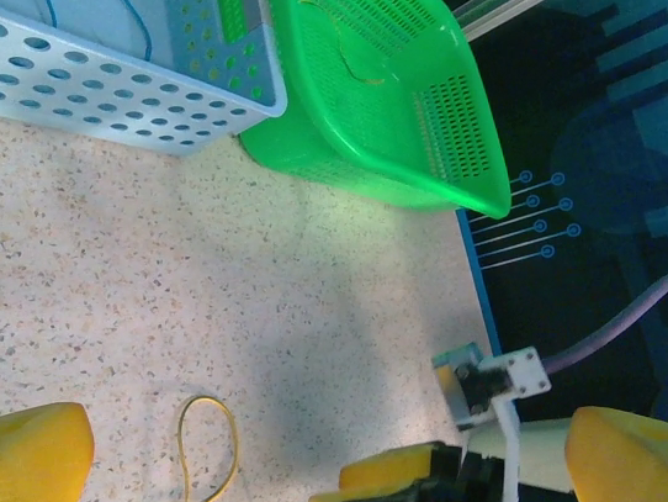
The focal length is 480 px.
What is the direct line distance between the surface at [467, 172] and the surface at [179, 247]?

40 centimetres.

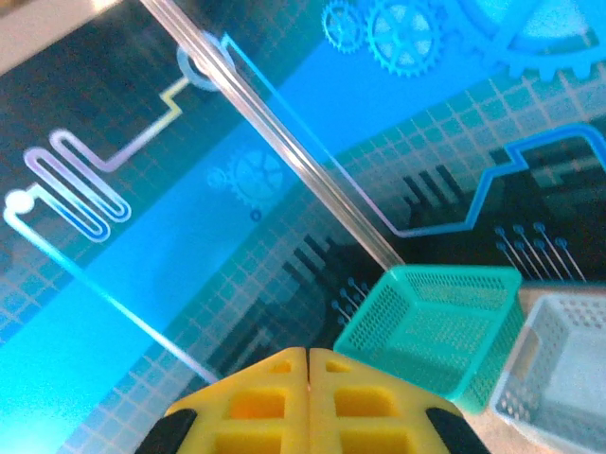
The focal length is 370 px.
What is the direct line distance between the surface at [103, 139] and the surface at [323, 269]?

55 centimetres.

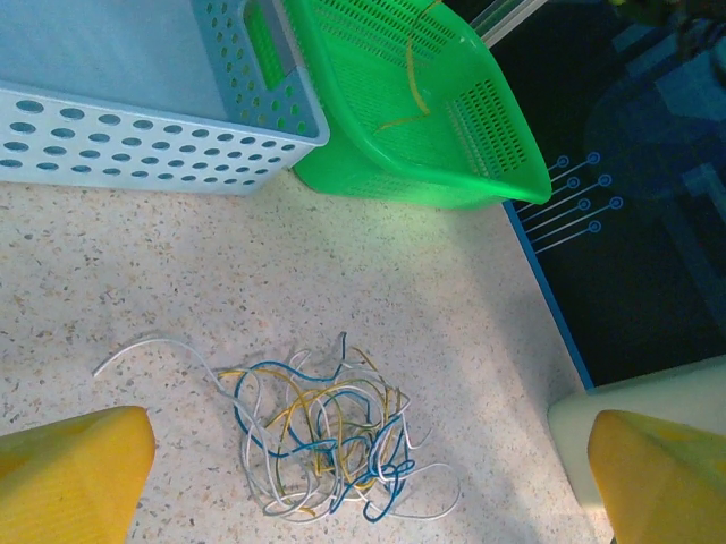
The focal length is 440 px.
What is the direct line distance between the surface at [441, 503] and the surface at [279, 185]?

28 centimetres.

